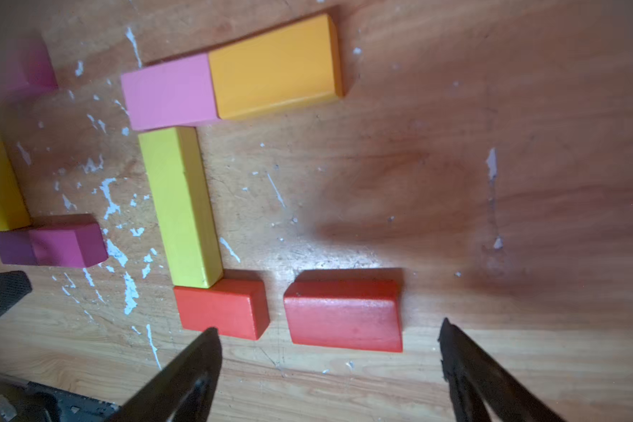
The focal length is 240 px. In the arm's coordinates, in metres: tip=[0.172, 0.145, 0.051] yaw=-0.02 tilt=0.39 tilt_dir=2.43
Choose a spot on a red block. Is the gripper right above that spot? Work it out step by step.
Red block: pixel (339, 313)
Where the gripper would land: (350, 299)
Gap right in the picture ≈ -0.005 m
Gap up in the picture ≈ -0.009 m
Picture right, in the arm's axes = (cos(yaw), sin(yaw)) = (cos(-0.02), sin(-0.02)) = (1.000, -0.020)
Picture up, in the arm's axes = (-sin(yaw), cos(yaw)) = (0.020, 1.000)
Move = gap right × picture right + gap up × picture up = -0.005 × (1.000, -0.020) + (-0.009) × (0.020, 1.000) = (-0.005, -0.009) m
Target = tip + move = (0.172, 0.145) + (-0.005, -0.009) = (0.167, 0.136) m
Length of the move = √((-0.005)² + (-0.009)²) = 0.010 m
Lined up (within 0.02 m)? 0.010 < 0.02, so yes
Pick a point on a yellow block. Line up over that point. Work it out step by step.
Yellow block: pixel (277, 70)
Where the gripper would land: (350, 299)
Gap right in the picture ≈ -0.035 m
Gap up in the picture ≈ 0.101 m
Picture right, in the arm's axes = (cos(yaw), sin(yaw)) = (cos(-0.02), sin(-0.02)) = (1.000, -0.020)
Picture up, in the arm's axes = (-sin(yaw), cos(yaw)) = (0.020, 1.000)
Move = gap right × picture right + gap up × picture up = -0.035 × (1.000, -0.020) + 0.101 × (0.020, 1.000) = (-0.033, 0.102) m
Target = tip + move = (0.172, 0.145) + (-0.033, 0.102) = (0.139, 0.247) m
Length of the move = √((-0.033)² + 0.102²) = 0.107 m
Already lined up (within 0.02 m)? 0.107 ≥ 0.02, so no
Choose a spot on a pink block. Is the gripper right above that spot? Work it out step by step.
Pink block: pixel (169, 90)
Where the gripper would land: (350, 299)
Gap right in the picture ≈ -0.099 m
Gap up in the picture ≈ 0.097 m
Picture right, in the arm's axes = (cos(yaw), sin(yaw)) = (cos(-0.02), sin(-0.02)) = (1.000, -0.020)
Picture up, in the arm's axes = (-sin(yaw), cos(yaw)) = (0.020, 1.000)
Move = gap right × picture right + gap up × picture up = -0.099 × (1.000, -0.020) + 0.097 × (0.020, 1.000) = (-0.097, 0.099) m
Target = tip + move = (0.172, 0.145) + (-0.097, 0.099) = (0.075, 0.244) m
Length of the move = √((-0.097)² + 0.099²) = 0.139 m
Lined up (within 0.02 m)? 0.139 ≥ 0.02, so no
